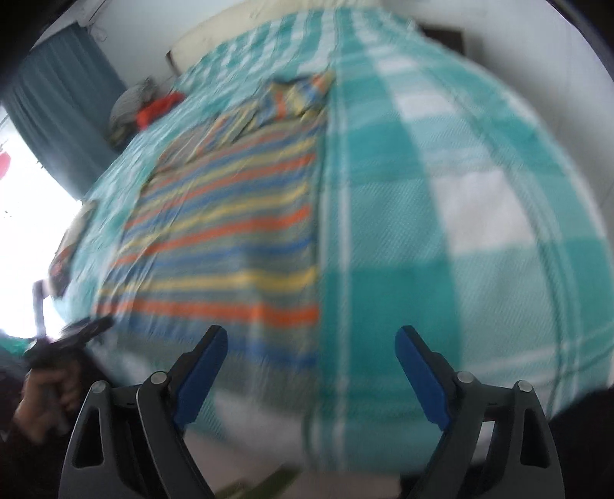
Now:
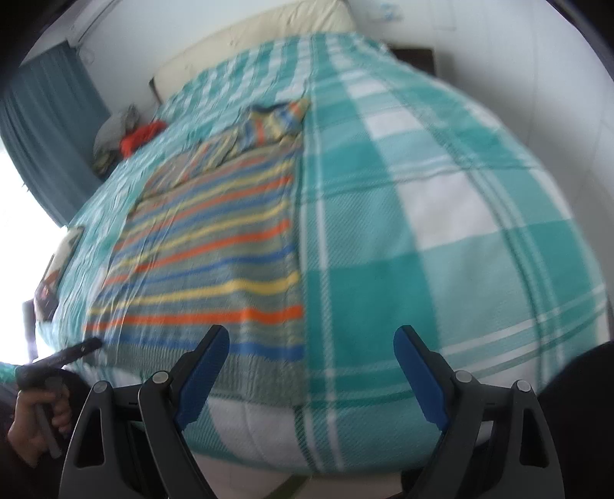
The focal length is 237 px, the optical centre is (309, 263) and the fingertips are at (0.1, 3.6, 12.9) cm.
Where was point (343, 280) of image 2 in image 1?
[365, 283]
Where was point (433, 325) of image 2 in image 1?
[456, 343]
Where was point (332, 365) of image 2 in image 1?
[346, 374]
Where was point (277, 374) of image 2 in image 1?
[287, 379]
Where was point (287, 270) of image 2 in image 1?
[304, 265]
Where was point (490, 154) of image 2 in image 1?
[529, 151]
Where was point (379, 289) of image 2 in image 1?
[403, 298]
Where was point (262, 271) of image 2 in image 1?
[277, 264]
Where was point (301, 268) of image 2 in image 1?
[320, 265]
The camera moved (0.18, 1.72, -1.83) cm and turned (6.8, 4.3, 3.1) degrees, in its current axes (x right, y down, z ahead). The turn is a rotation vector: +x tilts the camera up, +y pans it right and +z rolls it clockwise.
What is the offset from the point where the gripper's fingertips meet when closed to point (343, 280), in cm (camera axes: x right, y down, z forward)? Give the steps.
In image 1: (365, 283)
Lens distortion: small
Corrected for the turn = (365, 283) rotated by (-6.8, -4.3, -3.1) degrees = (349, 309)
Parallax in y = 309 - 280 = 29 px
Pixels from centre = 309 - 263 = 46 px
Depth = (focal length · move down - pixels from centre · move ahead) / parallax = (237 · 1.72 - 46 · (-1.83)) / 29 = (407.64 - (-84.18)) / 29 = 491.82 / 29 = 17.0 cm
Right of the camera = (x - centre x) · depth / focal length = (343 - 309) · 17.0 / 237 = 2.4 cm
Down from the camera = (y - centre y) · depth / focal length = (280 - 263) · 17.0 / 237 = 1.2 cm
Offset = (right, down, depth) - fingertips = (2.4, 1.2, 17.0) - (0.1, 3.6, 12.9) = (2.3, -2.4, 4.1) cm
Would the fingertips close on that exact spot? no
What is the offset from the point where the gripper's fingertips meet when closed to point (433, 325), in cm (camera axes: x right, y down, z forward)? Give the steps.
In image 1: (456, 343)
Lens distortion: too large to triangulate
Depth by eye ≈ 13.5 cm
Right of the camera ≈ 8.0 cm
Down from the camera ≈ 4.0 cm
Offset = (right, down, depth) - fingertips = (8.0, 4.0, 13.5) - (0.1, 3.6, 12.9) = (7.9, 0.4, 0.6) cm
Would the fingertips close on that exact spot? no
